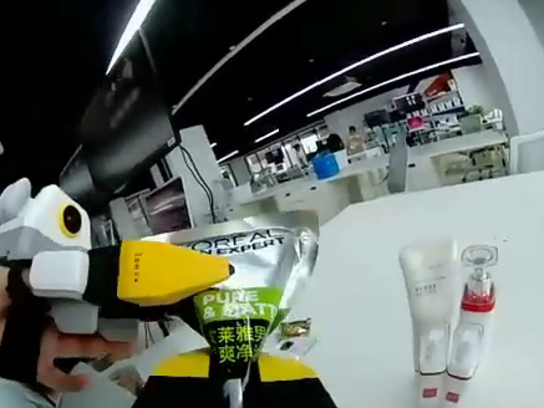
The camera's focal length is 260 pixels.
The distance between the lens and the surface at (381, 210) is 1005 mm.
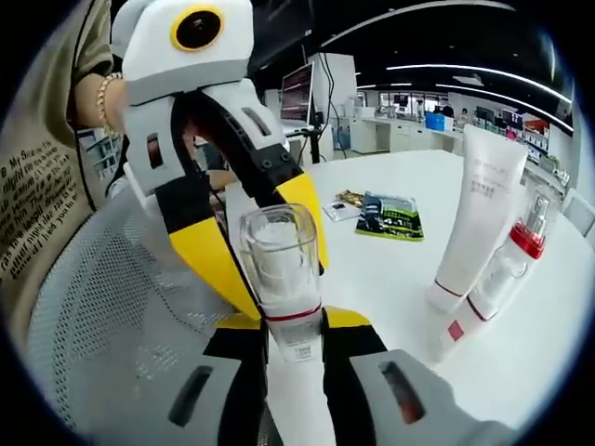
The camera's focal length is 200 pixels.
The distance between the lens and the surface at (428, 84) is 3372 mm.
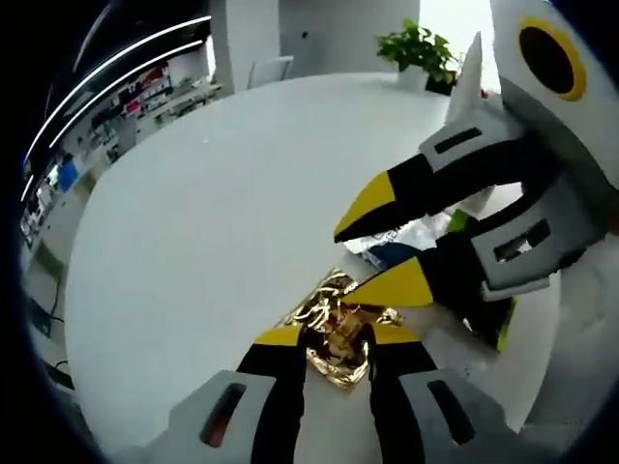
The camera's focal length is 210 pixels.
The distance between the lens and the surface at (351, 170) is 232 mm.
